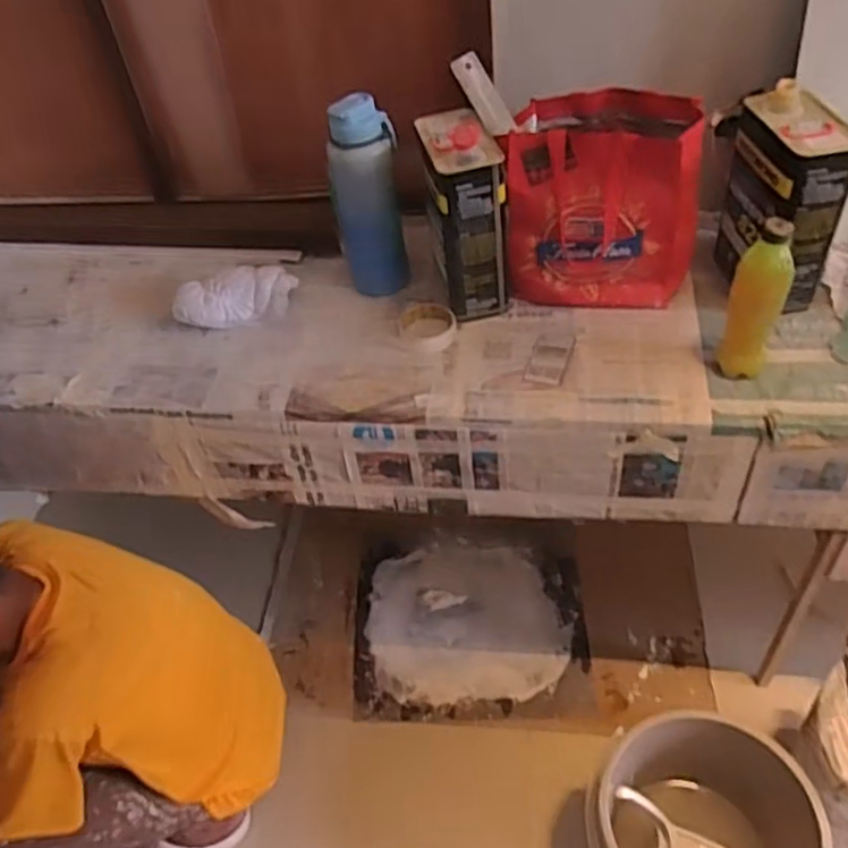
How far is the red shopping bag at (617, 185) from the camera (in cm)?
107.4
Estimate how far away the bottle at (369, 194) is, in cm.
110.9
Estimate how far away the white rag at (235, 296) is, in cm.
115.7
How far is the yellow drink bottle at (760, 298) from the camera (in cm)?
92.7
